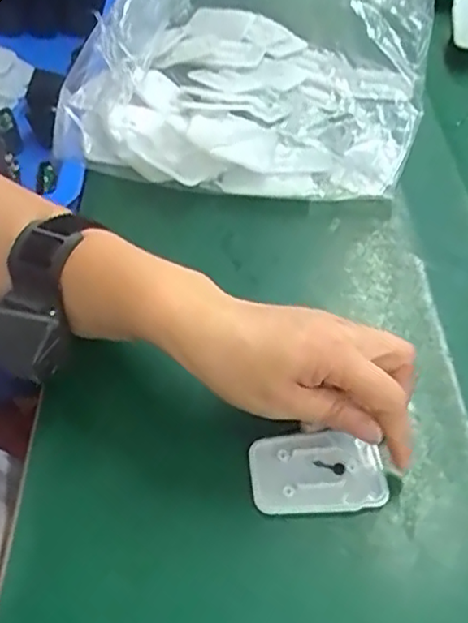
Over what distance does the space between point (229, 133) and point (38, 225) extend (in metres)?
0.194

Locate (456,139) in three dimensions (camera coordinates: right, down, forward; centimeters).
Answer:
(18.3, -14.2, 53.5)

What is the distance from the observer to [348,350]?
311 millimetres

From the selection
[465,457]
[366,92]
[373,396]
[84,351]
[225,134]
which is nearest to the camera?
[373,396]

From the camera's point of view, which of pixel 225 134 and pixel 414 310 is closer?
pixel 414 310

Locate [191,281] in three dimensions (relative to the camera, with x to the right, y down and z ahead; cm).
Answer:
(-2.2, -1.6, 33.8)

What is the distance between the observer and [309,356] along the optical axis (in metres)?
0.301

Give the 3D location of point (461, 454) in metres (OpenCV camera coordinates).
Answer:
(0.122, 0.077, 0.349)

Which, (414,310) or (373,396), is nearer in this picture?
(373,396)

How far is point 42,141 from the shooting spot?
2.276 feet

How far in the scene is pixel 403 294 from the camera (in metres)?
0.422

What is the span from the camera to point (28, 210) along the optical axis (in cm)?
36.3

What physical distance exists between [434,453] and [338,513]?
6.4cm

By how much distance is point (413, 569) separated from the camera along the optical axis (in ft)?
1.036

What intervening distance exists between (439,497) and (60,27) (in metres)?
0.754

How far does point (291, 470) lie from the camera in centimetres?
34.2

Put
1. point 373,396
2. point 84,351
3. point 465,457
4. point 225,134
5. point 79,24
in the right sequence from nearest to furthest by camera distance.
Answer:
1. point 373,396
2. point 465,457
3. point 84,351
4. point 225,134
5. point 79,24

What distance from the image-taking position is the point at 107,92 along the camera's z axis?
504mm

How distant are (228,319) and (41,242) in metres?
0.112

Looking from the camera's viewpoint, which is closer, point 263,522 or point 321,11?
point 263,522

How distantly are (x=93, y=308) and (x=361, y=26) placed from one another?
386mm

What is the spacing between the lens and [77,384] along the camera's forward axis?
36.9 centimetres

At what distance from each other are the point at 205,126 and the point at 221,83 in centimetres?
8.7
